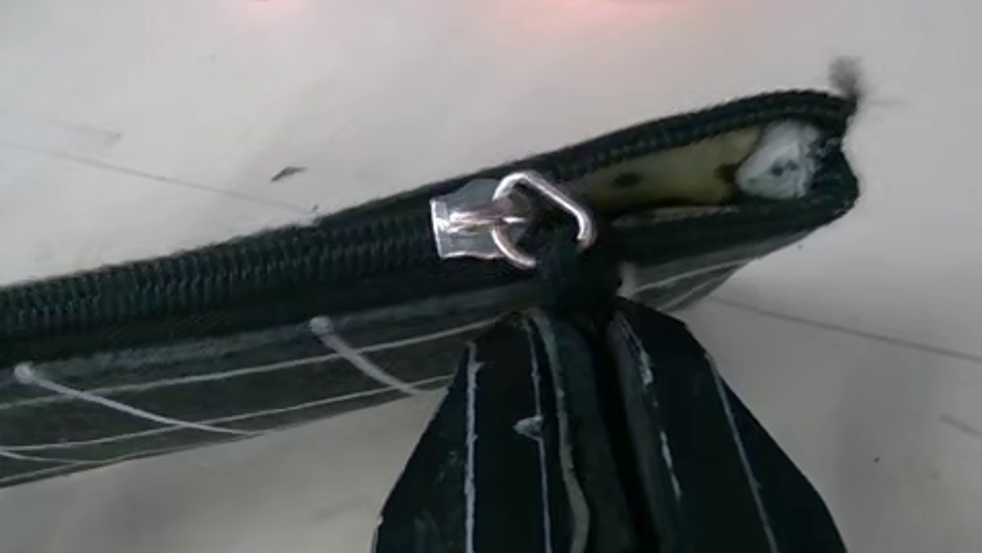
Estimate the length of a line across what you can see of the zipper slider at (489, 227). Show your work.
Physical span ≈ 1.6 cm
Endpoints: (434, 238), (587, 208)
Span in the image = √((587 − 434)² + (238 − 208)²) = 156 px
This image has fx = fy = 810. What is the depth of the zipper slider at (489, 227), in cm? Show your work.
Distance from the camera = focal length × physical span ÷ span in the image = 810 × 1.6 ÷ 156 = 8.3 cm
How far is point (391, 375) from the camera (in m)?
0.113
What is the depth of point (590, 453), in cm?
6.7
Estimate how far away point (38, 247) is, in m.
0.322
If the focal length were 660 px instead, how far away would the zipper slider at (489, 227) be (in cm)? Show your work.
Distance from the camera = focal length × physical span ÷ span in the image = 660 × 1.6 ÷ 156 = 6.8 cm
